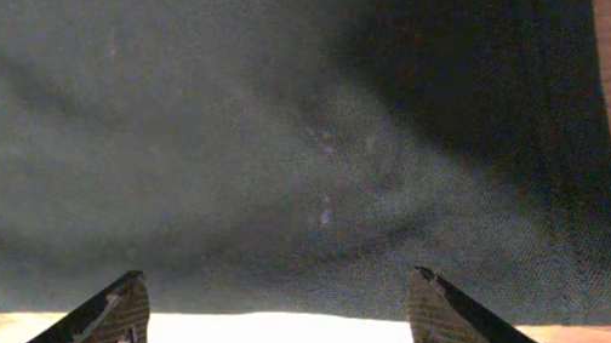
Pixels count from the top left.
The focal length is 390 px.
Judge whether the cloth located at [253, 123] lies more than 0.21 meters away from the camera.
no
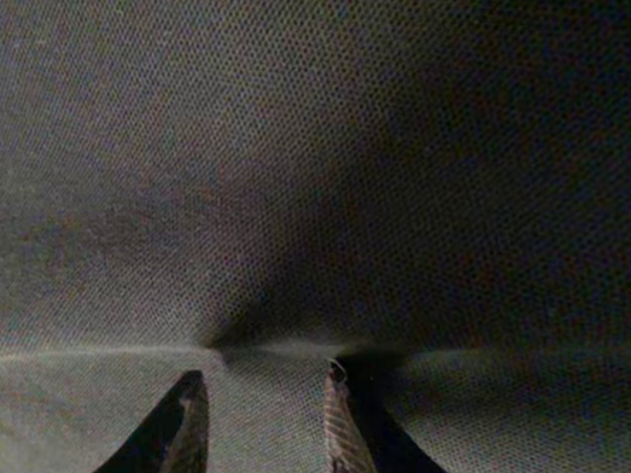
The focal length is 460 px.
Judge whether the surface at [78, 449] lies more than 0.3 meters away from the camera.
no
